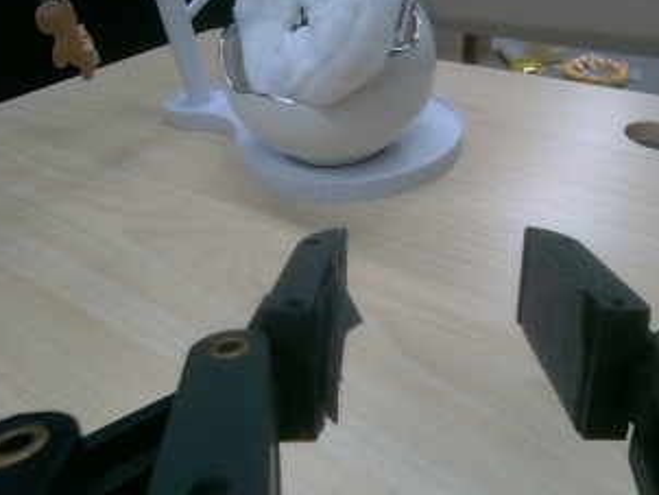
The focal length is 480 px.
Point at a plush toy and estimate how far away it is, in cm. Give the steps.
Pixel: (57, 20)
Endpoints: (54, 46), (85, 31)
Apparent size = √((85 - 54)² + (46 - 31)²) = 34 px
Real size ≈ 2.4 cm
Depth = focal length × real size / apparent size = 480 × 2.4 / 34 = 33.9 cm
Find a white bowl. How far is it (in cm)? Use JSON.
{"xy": [337, 134], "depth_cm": 27.2}
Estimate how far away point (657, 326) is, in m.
0.219
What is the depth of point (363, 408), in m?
0.191
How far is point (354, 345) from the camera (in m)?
0.216
